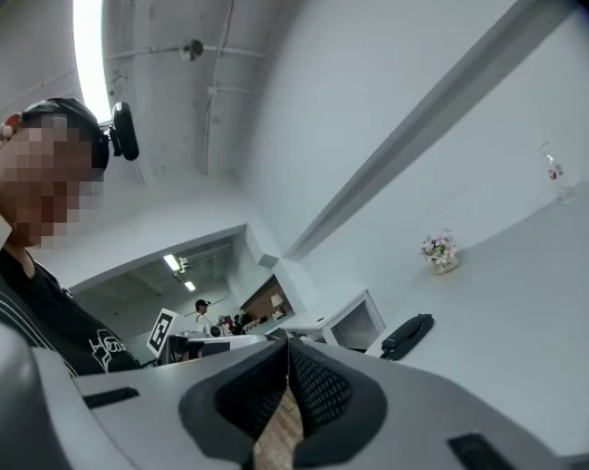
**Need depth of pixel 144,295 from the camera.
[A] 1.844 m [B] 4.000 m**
[B] 4.000 m

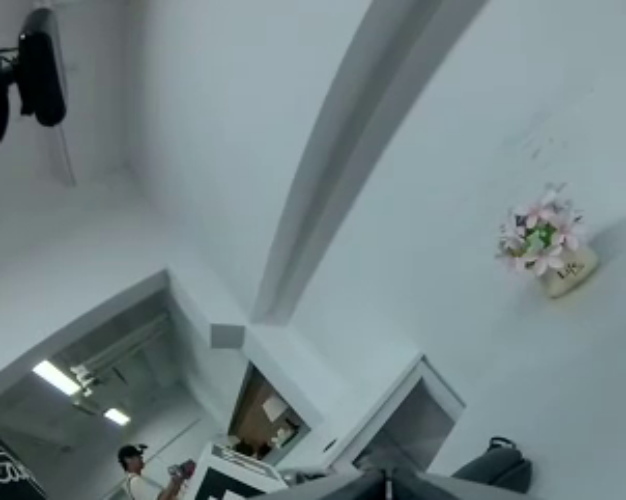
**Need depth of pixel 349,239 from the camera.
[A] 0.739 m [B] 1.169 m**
[B] 1.169 m

